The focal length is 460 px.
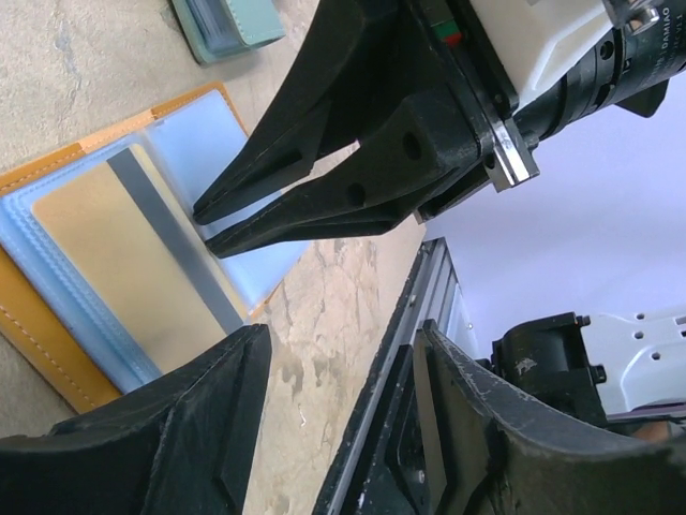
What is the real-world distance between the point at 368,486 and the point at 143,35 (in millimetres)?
281

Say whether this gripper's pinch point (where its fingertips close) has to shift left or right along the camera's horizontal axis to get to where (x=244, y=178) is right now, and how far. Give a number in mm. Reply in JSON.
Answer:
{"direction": "left", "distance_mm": 37}

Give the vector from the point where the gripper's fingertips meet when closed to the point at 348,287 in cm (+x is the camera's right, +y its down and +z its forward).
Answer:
(0.5, -0.3, 19.7)

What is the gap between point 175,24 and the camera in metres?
0.228

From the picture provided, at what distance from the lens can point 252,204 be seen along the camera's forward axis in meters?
0.202

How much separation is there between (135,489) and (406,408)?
32.5cm

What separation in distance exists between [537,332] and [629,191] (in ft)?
1.031

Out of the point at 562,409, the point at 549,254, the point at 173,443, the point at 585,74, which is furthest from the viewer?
the point at 549,254

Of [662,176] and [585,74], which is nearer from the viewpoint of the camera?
[585,74]

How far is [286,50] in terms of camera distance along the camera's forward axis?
1.110 ft

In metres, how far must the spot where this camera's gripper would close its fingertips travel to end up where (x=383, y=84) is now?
0.084

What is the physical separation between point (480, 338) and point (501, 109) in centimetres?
64.0

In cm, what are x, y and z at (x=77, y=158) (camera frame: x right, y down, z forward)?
(-8.9, -3.3, 15.8)

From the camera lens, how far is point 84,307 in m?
0.142

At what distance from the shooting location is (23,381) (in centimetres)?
13.2

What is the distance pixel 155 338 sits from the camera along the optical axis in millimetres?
164

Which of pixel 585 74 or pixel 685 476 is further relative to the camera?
pixel 585 74

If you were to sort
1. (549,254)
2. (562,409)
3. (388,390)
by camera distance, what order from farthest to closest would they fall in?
(549,254) > (388,390) > (562,409)

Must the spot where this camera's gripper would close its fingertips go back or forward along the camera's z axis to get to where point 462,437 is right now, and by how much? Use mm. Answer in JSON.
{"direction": "back", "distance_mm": 61}

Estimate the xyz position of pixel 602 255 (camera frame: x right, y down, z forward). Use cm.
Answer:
(35.0, -0.2, 60.4)

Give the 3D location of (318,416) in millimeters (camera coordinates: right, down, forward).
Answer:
(-14, 92, 268)

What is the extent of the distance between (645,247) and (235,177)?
0.594 meters

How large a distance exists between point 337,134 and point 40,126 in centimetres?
9.8

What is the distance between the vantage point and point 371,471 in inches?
12.04

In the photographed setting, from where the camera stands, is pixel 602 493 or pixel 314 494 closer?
pixel 602 493

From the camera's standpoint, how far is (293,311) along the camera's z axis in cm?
26.9

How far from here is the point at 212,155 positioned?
0.711 feet
